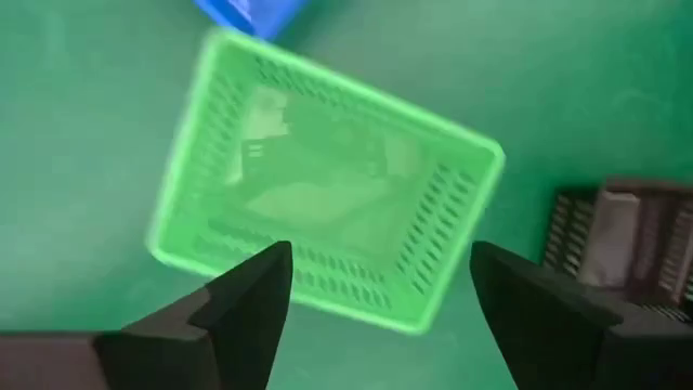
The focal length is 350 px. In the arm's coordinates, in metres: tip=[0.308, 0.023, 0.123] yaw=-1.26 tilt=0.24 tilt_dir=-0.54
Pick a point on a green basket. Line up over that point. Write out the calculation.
Green basket: at (318, 166)
Where the gripper would land: (331, 191)
Offset right in the image ≈ -0.008 m
Offset up in the image ≈ 0.016 m
Image right, in the arm's axes = (cos(yaw), sin(yaw)) = (cos(-1.26), sin(-1.26)) = (0.306, -0.952)
Image up, in the arm's axes = (-sin(yaw), cos(yaw)) = (0.952, 0.306)
Move = offset right * image right + offset up * image up = -0.008 * (0.306, -0.952) + 0.016 * (0.952, 0.306) = (0.013, 0.013) m
Goal = tip + move = (0.308, 0.023) + (0.013, 0.013) = (0.321, 0.036) m
Distance to move = sqrt(0.013^2 + 0.013^2) = 0.018 m
Lined up before moving (within 0.02 m)? 0.018 < 0.02, so yes
